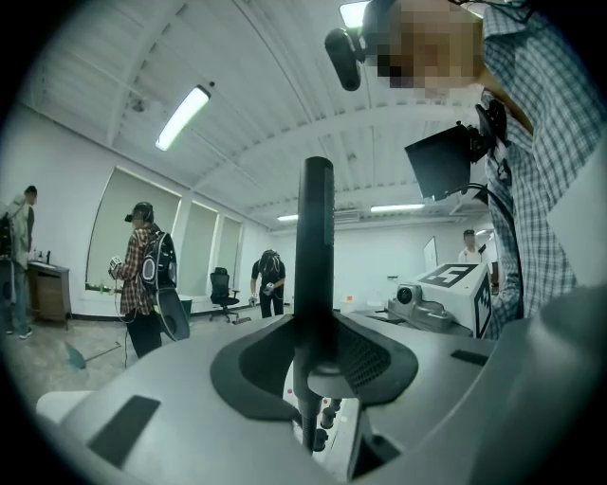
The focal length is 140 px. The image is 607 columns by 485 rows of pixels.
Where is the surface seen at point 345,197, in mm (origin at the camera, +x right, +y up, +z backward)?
(904, 1096, -3191)

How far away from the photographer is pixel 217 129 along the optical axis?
1465 mm

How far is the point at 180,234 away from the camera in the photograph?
2.35 metres

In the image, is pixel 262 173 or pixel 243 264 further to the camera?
pixel 243 264

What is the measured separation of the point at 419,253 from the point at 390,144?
3330 mm

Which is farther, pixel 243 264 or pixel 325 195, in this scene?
pixel 243 264

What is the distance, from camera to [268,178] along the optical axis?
8.476ft

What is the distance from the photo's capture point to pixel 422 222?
3.68 metres

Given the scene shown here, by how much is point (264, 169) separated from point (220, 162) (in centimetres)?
76.5

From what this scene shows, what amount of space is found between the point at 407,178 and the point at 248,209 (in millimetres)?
3950

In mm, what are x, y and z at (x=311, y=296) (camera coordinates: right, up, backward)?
(3, -36, -95)

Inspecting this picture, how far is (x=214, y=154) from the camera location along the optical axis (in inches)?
72.56

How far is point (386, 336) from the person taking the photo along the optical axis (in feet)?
0.20

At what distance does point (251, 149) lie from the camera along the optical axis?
1860 mm

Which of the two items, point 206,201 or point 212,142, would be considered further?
point 206,201

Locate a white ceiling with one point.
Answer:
(276, 86)

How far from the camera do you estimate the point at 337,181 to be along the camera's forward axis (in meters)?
2.82

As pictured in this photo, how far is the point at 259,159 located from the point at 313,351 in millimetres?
2591
